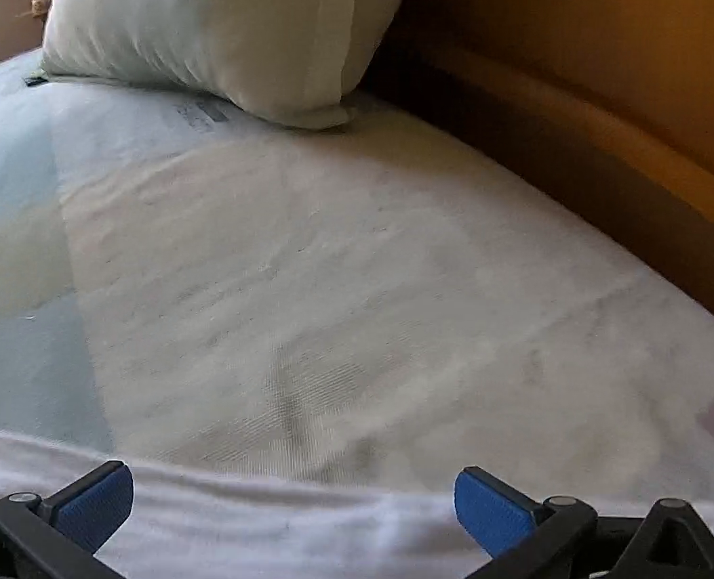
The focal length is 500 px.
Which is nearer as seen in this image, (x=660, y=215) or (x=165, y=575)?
(x=165, y=575)

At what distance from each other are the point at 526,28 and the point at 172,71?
343 millimetres

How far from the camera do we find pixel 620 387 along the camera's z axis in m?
0.218

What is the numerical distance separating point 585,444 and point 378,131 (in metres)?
0.312

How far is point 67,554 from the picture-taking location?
2.39 inches

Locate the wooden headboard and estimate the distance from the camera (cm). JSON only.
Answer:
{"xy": [651, 56], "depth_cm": 27.0}

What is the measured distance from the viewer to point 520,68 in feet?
1.179

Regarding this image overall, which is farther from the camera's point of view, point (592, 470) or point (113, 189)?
point (113, 189)

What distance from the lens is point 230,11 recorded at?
1.194ft

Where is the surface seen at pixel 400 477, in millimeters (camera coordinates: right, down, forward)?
(17, 70, 181)

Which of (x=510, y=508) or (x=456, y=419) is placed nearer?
(x=510, y=508)

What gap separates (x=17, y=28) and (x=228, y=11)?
196.2cm

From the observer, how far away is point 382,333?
239 millimetres

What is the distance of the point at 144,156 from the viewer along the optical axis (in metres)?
0.385

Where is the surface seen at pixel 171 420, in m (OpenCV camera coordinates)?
(-0.078, 0.055, 0.198)

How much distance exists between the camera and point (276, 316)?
24.6 centimetres

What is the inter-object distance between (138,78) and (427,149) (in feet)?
1.170

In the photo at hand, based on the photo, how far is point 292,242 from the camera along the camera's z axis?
0.964 feet
